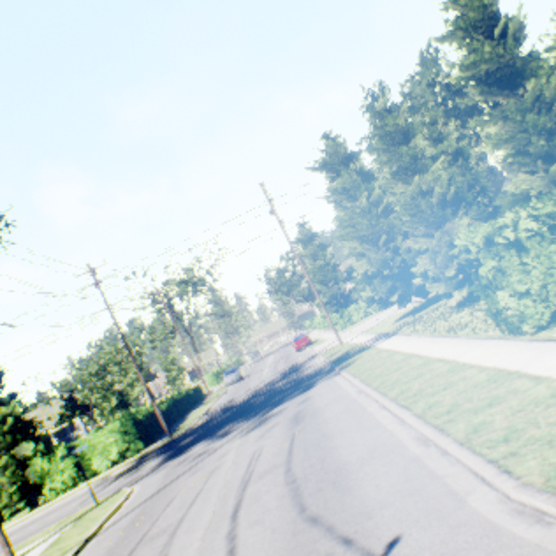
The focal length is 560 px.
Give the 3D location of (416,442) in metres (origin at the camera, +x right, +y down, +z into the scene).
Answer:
(2.46, 2.84, 9.74)

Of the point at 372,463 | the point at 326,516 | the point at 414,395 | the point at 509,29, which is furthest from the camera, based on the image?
the point at 509,29

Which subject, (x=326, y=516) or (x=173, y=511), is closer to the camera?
(x=326, y=516)

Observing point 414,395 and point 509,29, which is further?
point 509,29

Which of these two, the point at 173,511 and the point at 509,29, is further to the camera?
the point at 509,29

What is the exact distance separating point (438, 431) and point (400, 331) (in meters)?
19.1

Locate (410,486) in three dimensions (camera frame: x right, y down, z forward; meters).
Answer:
(1.93, 2.93, 7.99)

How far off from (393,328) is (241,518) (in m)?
21.7

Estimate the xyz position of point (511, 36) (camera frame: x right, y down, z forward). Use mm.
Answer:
(8553, -8879, 18905)

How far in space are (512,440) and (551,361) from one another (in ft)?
9.66

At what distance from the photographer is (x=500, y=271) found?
12326mm

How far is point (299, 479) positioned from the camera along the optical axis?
1157cm

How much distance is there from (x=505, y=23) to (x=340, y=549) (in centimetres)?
1923

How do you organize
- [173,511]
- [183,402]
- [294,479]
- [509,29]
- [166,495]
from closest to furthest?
[294,479], [173,511], [166,495], [509,29], [183,402]

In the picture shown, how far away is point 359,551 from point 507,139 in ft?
53.6

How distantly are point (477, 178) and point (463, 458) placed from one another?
3687 cm

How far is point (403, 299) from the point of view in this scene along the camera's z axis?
32.1 m

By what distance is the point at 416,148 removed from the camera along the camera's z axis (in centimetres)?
2401

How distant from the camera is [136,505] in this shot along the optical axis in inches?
763

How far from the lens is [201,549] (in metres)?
10.7

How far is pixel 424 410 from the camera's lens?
429 inches

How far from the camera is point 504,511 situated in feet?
19.2

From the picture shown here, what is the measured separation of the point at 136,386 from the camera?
69.5 metres
